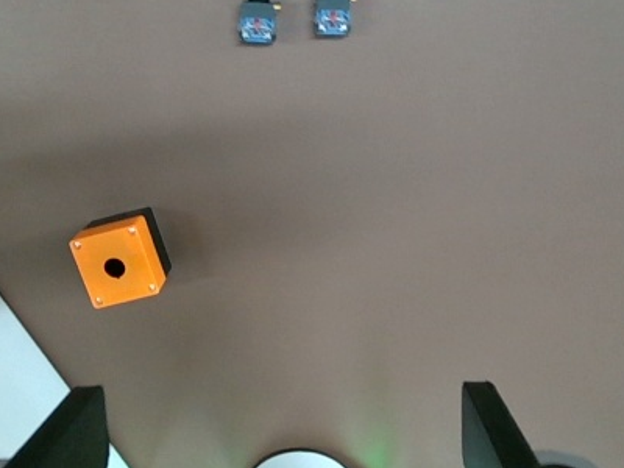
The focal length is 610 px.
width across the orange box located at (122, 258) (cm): 9
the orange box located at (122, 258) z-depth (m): 0.61
